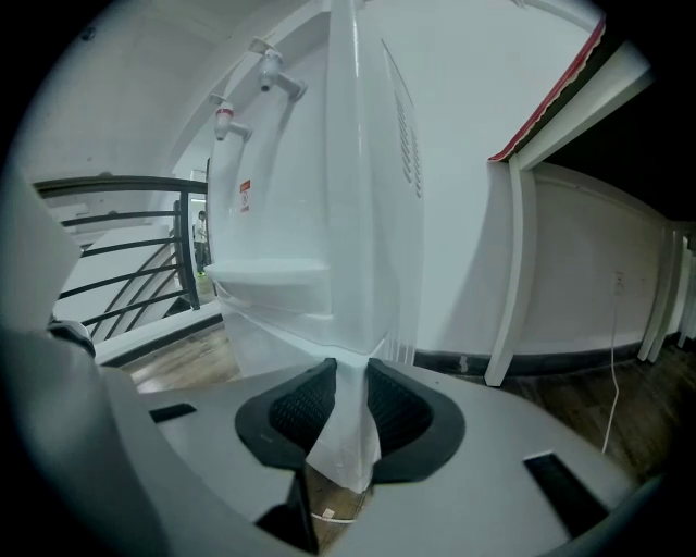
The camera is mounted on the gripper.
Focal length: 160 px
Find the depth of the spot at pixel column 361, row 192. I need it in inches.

3.6 inches from the camera.

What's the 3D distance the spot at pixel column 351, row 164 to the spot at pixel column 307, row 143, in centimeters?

About 8.5 centimeters, straight-line.

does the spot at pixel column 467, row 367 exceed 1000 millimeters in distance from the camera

No

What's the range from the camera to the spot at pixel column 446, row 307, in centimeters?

Maybe 47.3 centimeters.

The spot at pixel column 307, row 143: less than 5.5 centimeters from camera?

No

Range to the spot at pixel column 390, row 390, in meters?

Depth: 0.079 meters.

